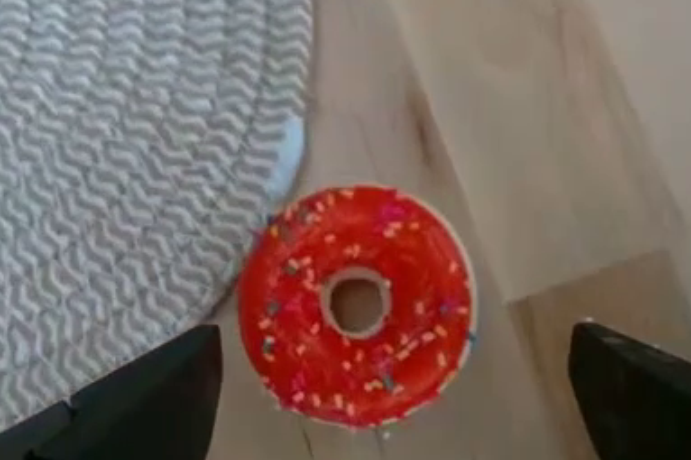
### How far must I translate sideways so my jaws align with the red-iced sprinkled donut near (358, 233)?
0.009 m to the left.

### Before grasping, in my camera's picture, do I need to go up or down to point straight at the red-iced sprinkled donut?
In the picture, up.

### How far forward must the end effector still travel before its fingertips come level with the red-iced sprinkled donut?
About 0.018 m.

